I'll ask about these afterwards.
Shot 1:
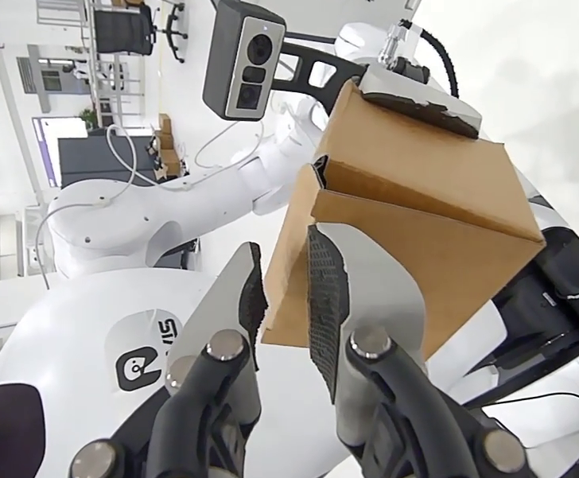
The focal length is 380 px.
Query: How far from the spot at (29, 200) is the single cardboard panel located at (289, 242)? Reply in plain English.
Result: As the crow flies, the single cardboard panel located at (289, 242) to the spot at (29, 200) is 729.7 centimeters.
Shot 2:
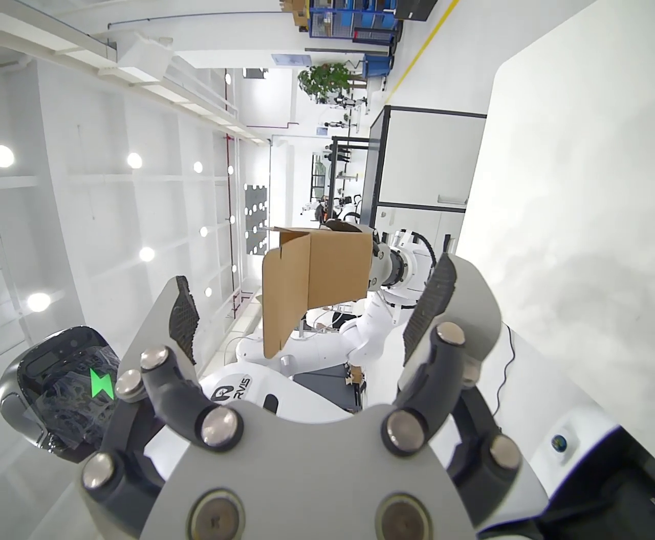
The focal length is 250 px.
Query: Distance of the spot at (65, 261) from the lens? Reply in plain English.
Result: The spot at (65, 261) appears at a camera distance of 338.4 centimeters.
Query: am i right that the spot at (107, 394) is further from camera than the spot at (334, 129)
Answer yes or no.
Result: no
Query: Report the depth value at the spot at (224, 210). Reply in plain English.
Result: The spot at (224, 210) has a depth from the camera of 701.8 centimeters.
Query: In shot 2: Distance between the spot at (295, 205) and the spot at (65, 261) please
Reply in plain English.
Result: The distance separating the spot at (295, 205) and the spot at (65, 261) is roughly 517.1 centimeters.
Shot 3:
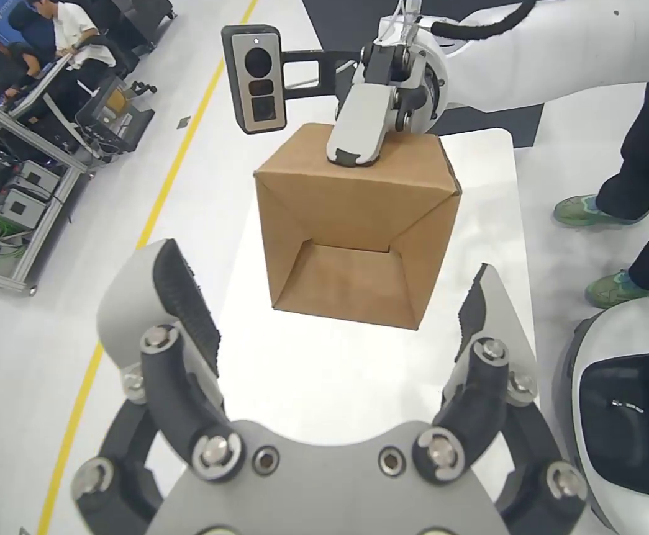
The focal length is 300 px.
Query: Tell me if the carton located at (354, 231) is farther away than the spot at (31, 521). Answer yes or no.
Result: no
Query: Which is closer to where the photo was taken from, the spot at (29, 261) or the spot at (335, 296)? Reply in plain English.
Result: Of the two, the spot at (29, 261) and the spot at (335, 296), the one nearest the camera is the spot at (335, 296).
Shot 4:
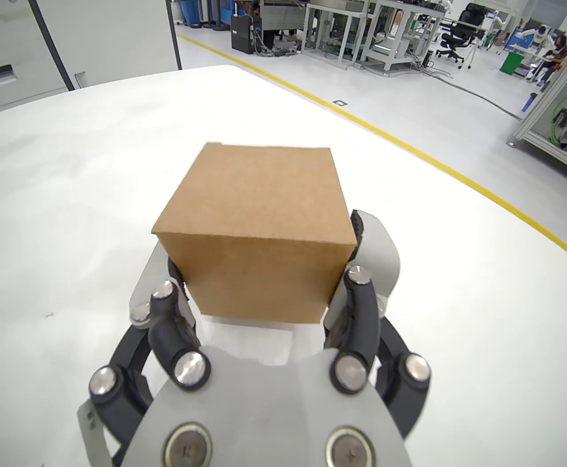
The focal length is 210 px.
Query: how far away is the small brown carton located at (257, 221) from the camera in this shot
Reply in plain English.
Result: Relative to the camera, the small brown carton located at (257, 221) sits at a depth of 8.5 centimeters.
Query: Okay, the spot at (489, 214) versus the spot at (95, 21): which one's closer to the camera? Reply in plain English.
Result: Of the spot at (489, 214) and the spot at (95, 21), the camera is closer to the spot at (489, 214).
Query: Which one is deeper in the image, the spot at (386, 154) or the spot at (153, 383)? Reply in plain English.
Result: Of the two, the spot at (153, 383) and the spot at (386, 154), the farther is the spot at (386, 154).
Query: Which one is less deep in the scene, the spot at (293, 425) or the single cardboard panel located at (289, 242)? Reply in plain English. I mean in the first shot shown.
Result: Weighing the spot at (293, 425) against the single cardboard panel located at (289, 242) for camera distance, the nearer is the single cardboard panel located at (289, 242).
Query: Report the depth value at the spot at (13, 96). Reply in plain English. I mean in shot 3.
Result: Measured from the camera, the spot at (13, 96) is 212.9 centimeters away.
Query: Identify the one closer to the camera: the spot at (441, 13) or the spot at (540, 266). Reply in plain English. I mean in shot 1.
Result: In the depth comparison of the spot at (441, 13) and the spot at (540, 266), the closer one is the spot at (441, 13).
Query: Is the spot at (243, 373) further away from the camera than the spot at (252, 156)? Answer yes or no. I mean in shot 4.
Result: no
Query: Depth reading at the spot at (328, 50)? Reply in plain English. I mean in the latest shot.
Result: Relative to the camera, the spot at (328, 50) sits at a depth of 354.5 centimeters.
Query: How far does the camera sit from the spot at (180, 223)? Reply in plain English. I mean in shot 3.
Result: Looking through the camera, the spot at (180, 223) is about 192.3 centimeters away.
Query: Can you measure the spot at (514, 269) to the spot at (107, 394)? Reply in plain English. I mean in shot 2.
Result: The real-world distance between the spot at (514, 269) and the spot at (107, 394) is approximately 78.9 centimeters.
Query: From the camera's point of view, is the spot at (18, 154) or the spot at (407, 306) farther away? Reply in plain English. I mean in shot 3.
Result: Of the spot at (407, 306) and the spot at (18, 154), the one farther from the camera is the spot at (18, 154).
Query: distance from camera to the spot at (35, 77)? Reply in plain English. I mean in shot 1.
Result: Seen from the camera, the spot at (35, 77) lies at a depth of 567.1 centimeters.
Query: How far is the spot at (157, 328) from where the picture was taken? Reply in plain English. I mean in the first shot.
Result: The camera is separated from the spot at (157, 328) by 31.8 centimeters.
